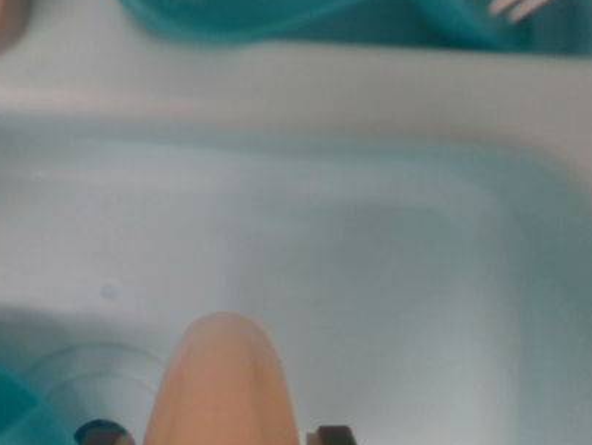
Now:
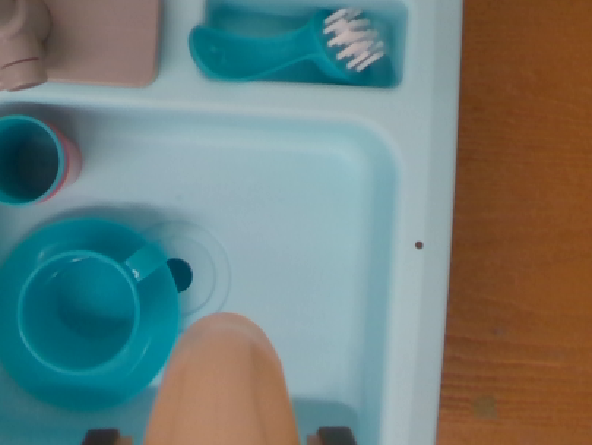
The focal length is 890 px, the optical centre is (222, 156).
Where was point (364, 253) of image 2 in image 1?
[498, 418]
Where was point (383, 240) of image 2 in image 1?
[570, 418]
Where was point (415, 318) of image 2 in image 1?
out of view
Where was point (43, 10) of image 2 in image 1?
out of view
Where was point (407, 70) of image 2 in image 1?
out of view
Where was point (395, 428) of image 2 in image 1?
out of view
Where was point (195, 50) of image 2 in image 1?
out of view
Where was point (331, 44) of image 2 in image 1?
out of view
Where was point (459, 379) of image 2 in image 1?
out of view
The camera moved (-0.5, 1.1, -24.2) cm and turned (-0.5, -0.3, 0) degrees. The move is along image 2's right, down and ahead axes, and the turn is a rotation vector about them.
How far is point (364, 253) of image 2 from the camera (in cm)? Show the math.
In image 1: (498, 418)
Lens distortion: small
Corrected for the turn = (498, 418) rotated by (0.5, 0.3, 0) degrees = (502, 410)
Disparity in y = 410 - 253 = 157 px
Pixels from centre = 410 - 156 = 254 px
Depth = (focal length * move down - pixels from centre * move ahead) / disparity = (890 * 1.1 - 254 * (-24.2)) / 157 = (979 - (-6146.8)) / 157 = 7125.8 / 157 = 45.4 cm
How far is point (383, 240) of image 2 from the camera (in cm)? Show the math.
In image 1: (570, 418)
Lens distortion: small
Corrected for the turn = (570, 418) rotated by (0.5, 0.3, 0) degrees = (574, 410)
Disparity in x = 574 - 383 = 191 px
Pixels from centre = 574 - 222 = 352 px
Depth = (focal length * move right - pixels from centre * move ahead) / disparity = (890 * (-0.5) - 352 * (-24.2)) / 191 = (-445 - (-8518.4)) / 191 = 8073.4 / 191 = 42.3 cm
